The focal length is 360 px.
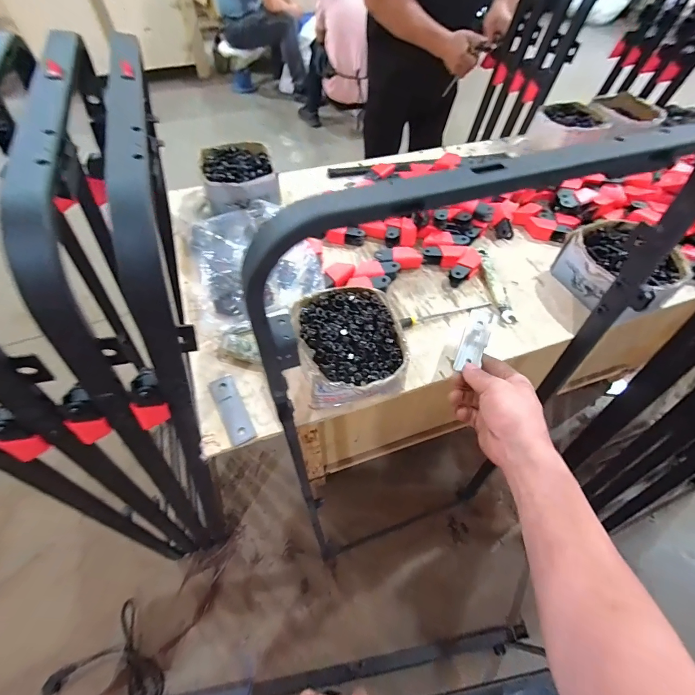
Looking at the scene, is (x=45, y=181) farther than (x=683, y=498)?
No

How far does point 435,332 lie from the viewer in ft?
1.900

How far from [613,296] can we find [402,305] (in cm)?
29.7

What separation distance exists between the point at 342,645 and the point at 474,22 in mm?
1738

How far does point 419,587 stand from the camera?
1.005 metres

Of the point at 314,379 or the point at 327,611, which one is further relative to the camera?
the point at 327,611

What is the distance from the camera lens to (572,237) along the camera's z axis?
607 mm

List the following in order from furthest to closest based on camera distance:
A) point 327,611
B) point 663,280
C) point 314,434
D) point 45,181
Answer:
point 327,611 → point 314,434 → point 663,280 → point 45,181

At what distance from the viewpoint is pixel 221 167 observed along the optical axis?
0.680 m

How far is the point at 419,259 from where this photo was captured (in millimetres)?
651

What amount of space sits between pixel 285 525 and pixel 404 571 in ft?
1.202

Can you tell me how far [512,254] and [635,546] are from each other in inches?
43.94

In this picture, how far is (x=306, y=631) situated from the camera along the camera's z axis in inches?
38.00

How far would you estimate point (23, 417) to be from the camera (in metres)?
0.355

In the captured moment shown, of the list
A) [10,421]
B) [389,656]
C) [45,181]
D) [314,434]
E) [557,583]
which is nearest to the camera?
[45,181]

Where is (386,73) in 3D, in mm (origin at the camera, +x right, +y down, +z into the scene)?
(131, -927, 1219)

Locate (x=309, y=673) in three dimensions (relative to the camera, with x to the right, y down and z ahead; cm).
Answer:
(-9.4, 81.2, 89.7)

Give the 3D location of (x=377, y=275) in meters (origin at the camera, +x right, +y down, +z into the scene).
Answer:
(0.051, -0.124, 0.618)

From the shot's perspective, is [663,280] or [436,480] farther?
[436,480]

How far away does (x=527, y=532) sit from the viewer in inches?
13.62

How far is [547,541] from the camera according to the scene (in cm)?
32.4

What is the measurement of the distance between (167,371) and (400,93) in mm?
1355

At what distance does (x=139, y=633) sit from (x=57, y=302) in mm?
1062
